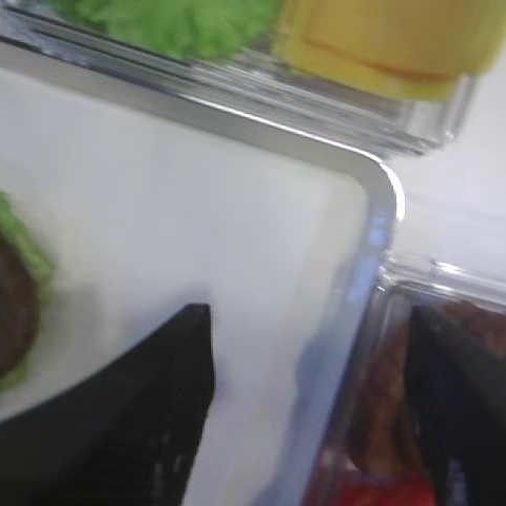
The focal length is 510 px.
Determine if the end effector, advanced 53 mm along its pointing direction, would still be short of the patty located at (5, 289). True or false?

true

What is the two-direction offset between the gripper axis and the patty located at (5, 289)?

The gripper should go 13.4 cm to the left and 3.6 cm down.

